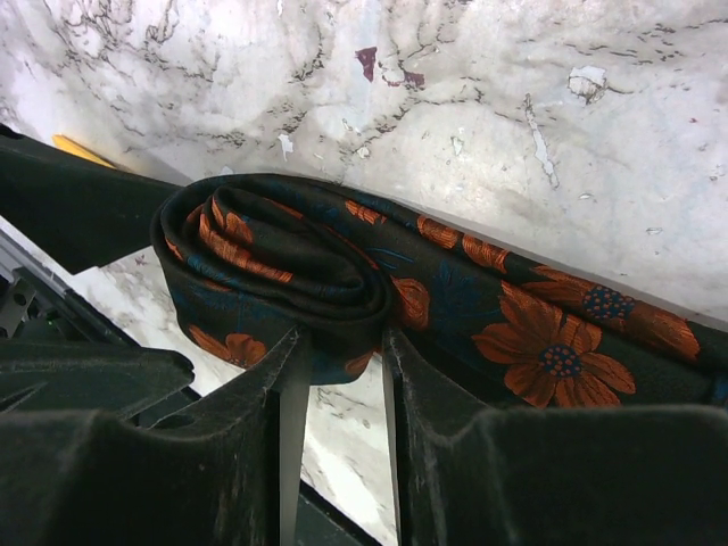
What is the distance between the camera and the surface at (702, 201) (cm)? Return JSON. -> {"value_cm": 9.5}
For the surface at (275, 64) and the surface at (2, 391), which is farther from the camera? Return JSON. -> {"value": "surface at (275, 64)"}
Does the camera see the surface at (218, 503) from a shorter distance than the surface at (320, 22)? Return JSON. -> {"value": true}
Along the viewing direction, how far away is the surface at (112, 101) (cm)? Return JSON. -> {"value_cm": 22.4}
